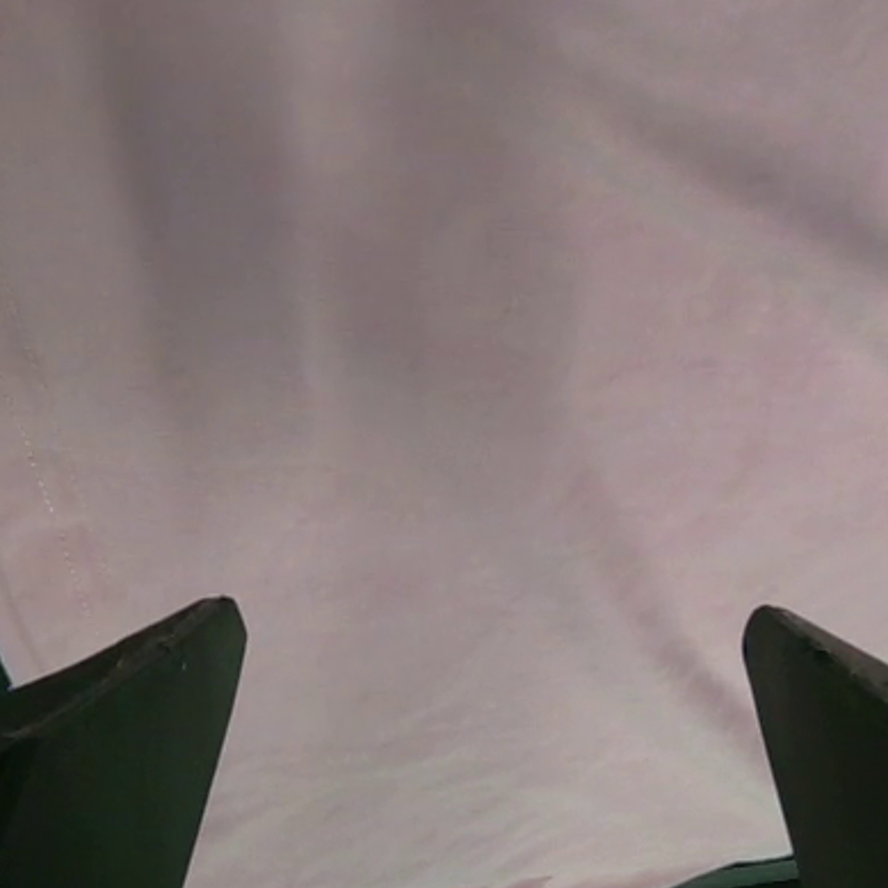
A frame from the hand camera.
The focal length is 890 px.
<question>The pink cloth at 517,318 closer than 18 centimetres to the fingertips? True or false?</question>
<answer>true</answer>
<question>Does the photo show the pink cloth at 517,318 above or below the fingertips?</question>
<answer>above</answer>
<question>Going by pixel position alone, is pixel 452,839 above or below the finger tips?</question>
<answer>below</answer>
